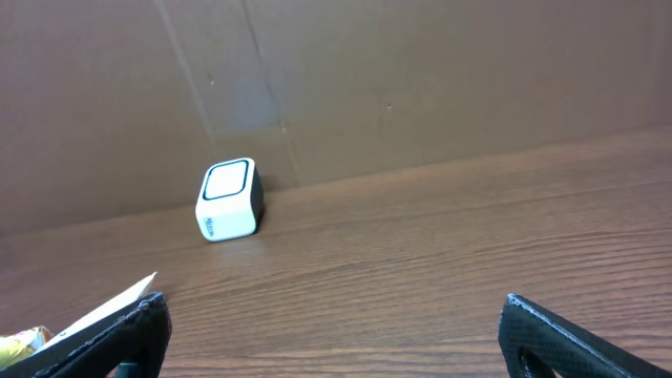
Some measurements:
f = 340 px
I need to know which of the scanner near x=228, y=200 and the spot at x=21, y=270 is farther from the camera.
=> the spot at x=21, y=270
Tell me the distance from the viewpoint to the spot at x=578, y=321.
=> 28.0 centimeters
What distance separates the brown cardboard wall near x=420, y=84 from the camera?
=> 56.3 centimeters
